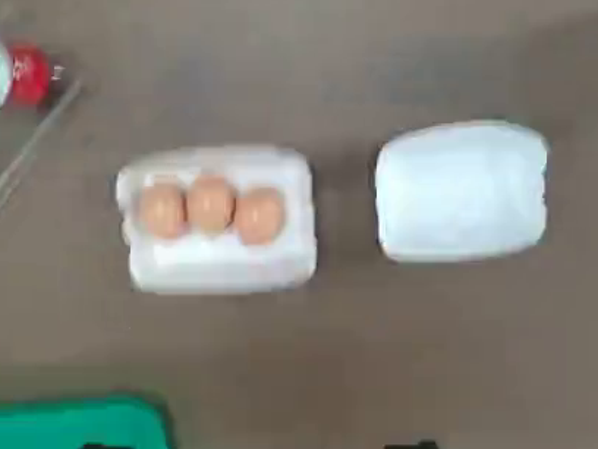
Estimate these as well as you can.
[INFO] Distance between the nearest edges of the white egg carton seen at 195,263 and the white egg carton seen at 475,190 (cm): 5.5
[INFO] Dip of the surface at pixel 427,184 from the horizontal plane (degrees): 6
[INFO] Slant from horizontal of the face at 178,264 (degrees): 14
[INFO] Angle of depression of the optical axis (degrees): 76
